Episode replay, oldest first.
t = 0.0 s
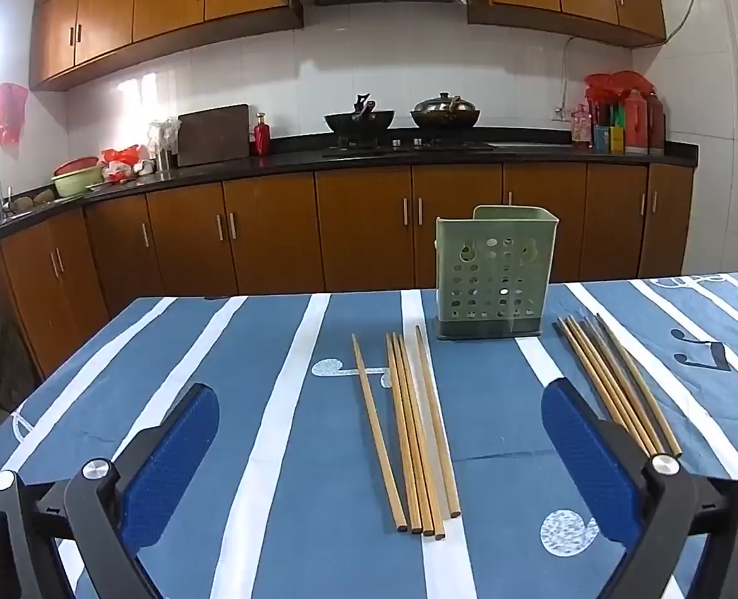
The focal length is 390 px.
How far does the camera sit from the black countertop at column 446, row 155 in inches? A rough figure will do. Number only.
56
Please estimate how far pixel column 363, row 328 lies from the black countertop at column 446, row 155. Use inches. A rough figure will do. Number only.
46
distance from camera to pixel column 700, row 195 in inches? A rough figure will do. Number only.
56
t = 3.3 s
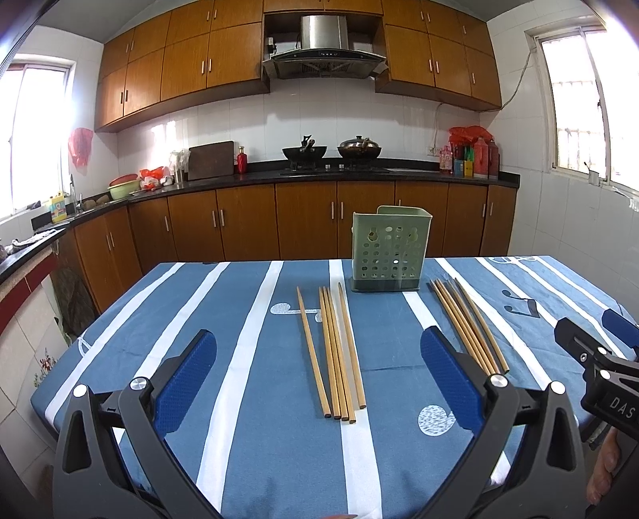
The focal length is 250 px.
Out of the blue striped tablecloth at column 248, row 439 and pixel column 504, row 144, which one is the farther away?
pixel column 504, row 144
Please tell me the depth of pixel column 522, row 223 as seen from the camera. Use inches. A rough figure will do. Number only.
59
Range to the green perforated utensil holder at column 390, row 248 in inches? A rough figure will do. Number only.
16
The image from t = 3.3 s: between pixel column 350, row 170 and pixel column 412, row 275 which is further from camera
pixel column 350, row 170
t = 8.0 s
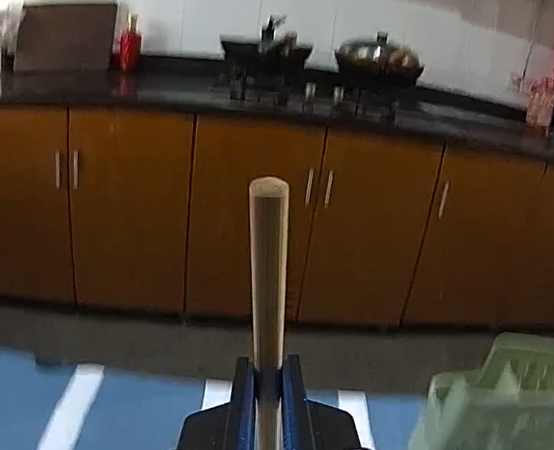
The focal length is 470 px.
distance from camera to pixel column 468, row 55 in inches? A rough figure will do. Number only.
72
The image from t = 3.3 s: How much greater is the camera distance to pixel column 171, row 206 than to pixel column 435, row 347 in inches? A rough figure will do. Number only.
52
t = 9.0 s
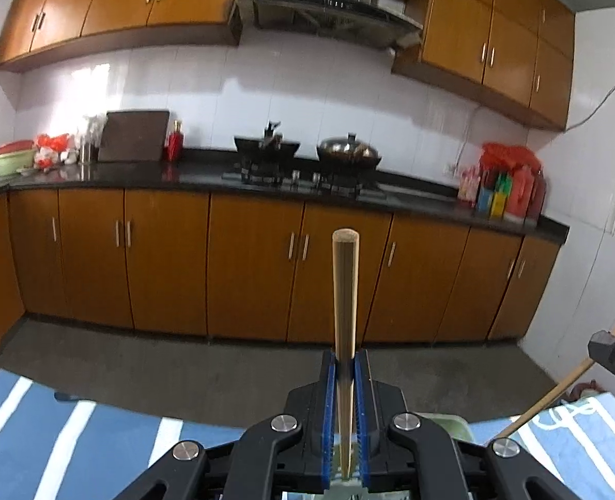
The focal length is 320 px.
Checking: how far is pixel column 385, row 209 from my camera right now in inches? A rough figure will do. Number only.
52
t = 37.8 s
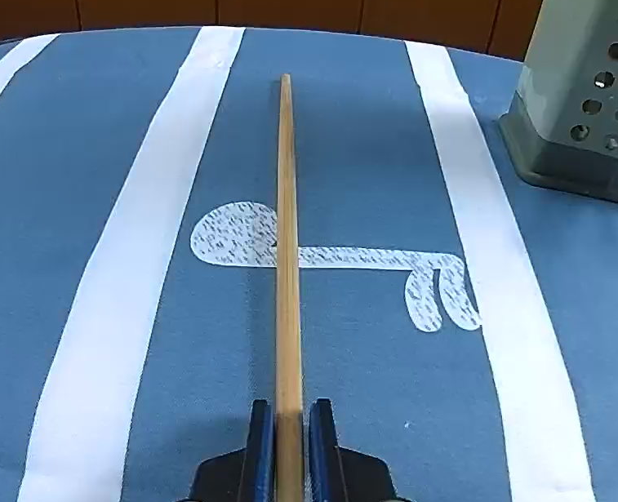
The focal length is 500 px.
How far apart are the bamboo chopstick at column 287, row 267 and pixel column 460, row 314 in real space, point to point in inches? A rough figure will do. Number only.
2
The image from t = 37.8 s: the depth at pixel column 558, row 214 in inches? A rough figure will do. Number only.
8
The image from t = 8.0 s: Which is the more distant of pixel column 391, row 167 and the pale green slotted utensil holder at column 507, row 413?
pixel column 391, row 167
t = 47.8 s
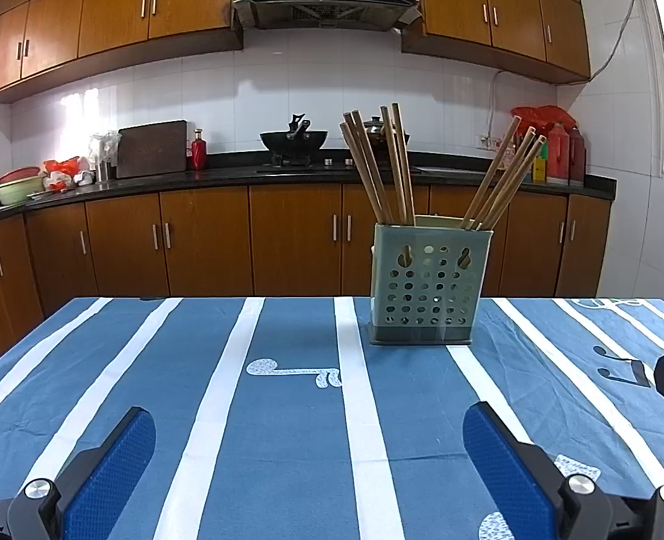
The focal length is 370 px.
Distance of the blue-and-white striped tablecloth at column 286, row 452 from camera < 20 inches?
yes
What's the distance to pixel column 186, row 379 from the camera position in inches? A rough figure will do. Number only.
14
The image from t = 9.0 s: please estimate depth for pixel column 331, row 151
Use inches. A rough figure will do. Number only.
56
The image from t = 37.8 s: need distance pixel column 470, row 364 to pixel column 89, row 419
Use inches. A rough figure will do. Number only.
4
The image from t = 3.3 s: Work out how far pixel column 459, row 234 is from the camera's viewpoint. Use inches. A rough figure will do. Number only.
64
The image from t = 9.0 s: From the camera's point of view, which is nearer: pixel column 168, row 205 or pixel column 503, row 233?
pixel column 168, row 205
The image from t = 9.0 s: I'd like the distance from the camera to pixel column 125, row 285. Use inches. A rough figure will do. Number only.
50
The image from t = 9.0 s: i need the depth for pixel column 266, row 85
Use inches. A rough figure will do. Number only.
62
